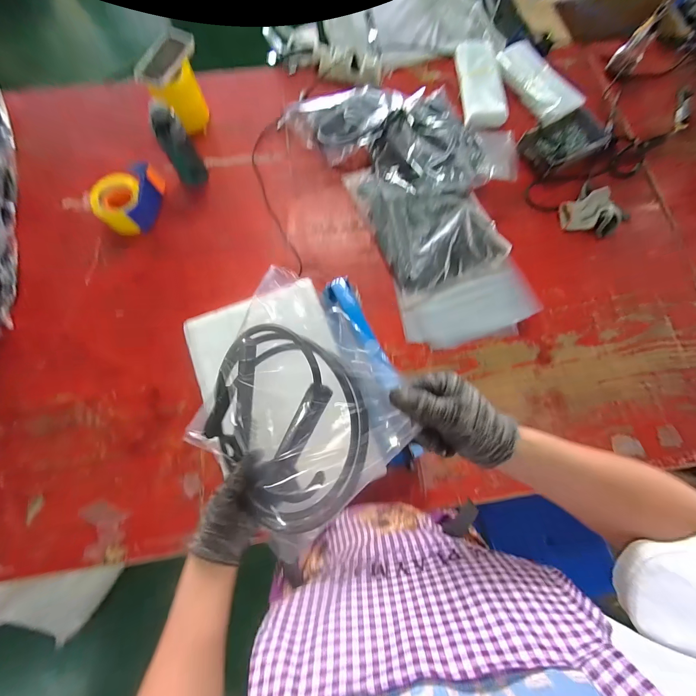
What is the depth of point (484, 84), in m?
0.835
